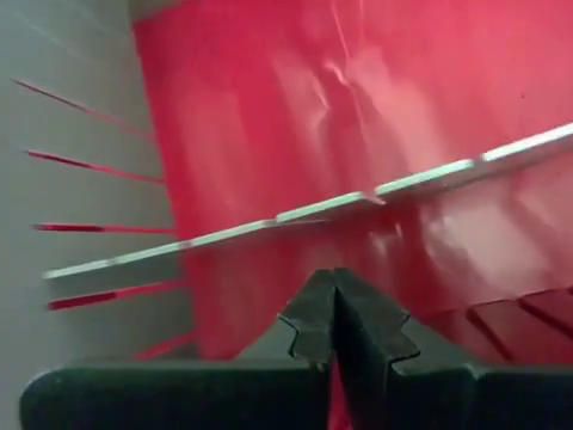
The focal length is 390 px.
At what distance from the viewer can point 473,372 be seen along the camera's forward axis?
36mm

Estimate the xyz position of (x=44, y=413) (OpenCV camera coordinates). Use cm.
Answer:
(-2.2, 1.8, 3.5)

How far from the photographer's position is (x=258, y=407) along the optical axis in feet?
0.114

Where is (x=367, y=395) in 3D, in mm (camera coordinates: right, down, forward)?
(15, 34, 71)

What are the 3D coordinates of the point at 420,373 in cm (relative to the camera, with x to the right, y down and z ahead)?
(1.7, 2.0, 4.9)

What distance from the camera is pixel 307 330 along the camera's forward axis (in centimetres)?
6.7

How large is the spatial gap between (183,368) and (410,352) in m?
0.038

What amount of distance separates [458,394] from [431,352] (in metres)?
0.021

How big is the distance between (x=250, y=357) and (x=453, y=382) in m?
0.029

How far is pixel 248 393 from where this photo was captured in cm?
3.4

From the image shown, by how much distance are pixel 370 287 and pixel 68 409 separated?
6.6 cm

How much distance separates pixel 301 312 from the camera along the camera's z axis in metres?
0.075

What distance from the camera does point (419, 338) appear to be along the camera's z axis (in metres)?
0.064

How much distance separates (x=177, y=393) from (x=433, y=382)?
0.095ft

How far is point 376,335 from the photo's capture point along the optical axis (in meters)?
0.066

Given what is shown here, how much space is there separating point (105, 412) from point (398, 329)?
4.8 cm

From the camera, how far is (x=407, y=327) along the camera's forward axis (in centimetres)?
6.7

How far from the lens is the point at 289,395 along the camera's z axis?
1.35 inches
